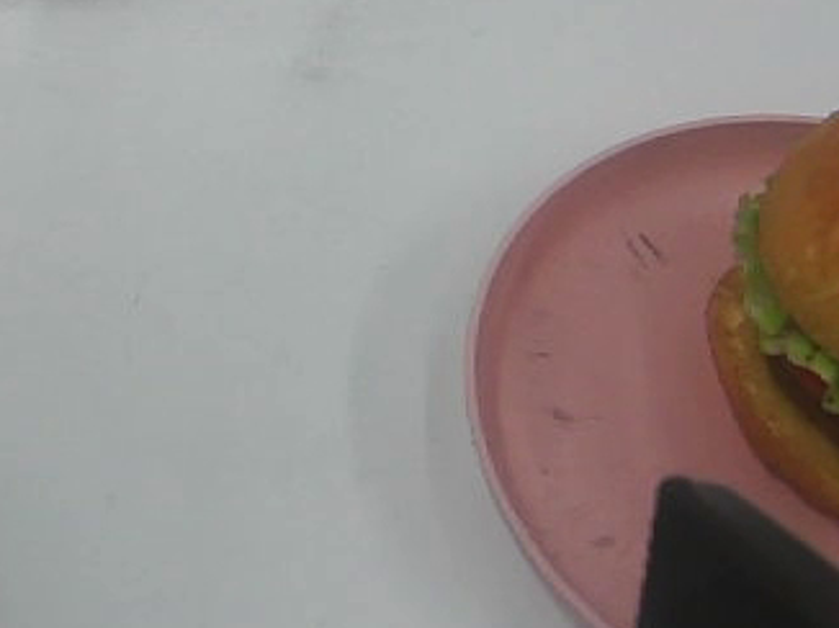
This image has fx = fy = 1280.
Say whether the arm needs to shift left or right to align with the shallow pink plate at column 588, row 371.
right
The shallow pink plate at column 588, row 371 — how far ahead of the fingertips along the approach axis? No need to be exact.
about 25 centimeters
